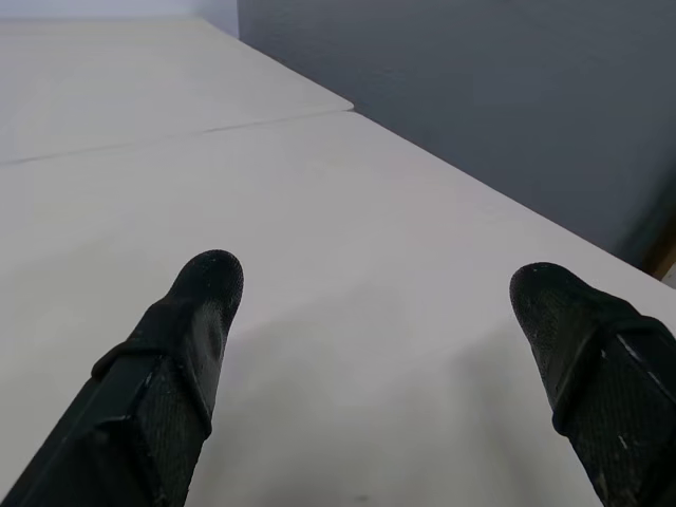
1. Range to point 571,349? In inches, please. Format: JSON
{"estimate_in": 3.0}
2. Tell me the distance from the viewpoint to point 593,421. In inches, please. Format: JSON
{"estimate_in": 2.8}
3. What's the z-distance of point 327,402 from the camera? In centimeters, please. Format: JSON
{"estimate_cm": 12.2}
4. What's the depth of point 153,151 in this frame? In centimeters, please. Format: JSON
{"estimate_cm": 26.3}
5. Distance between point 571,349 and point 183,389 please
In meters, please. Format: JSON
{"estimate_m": 0.069}
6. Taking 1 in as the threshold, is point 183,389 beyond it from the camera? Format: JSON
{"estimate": true}
